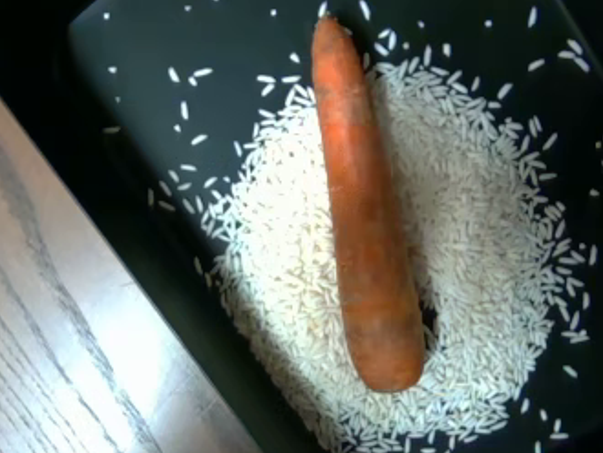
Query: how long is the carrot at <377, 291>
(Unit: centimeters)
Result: Approximately 12.7 cm.
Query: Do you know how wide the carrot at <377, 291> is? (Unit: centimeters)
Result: Approximately 2.3 cm.
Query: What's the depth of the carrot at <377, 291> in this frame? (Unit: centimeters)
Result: Maybe 20.7 cm.
